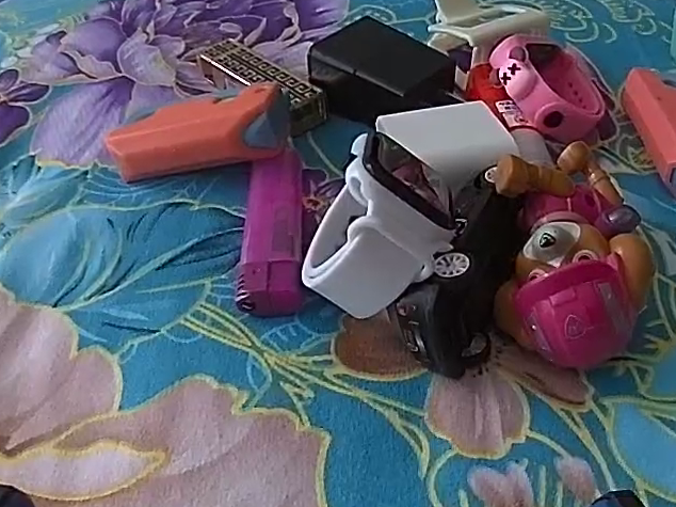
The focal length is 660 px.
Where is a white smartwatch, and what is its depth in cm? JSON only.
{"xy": [379, 242], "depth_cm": 16.4}
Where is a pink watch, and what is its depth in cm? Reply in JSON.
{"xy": [562, 107], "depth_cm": 22.4}
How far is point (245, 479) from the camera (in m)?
0.168
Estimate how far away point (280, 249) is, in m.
0.208
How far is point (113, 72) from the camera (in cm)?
32.6
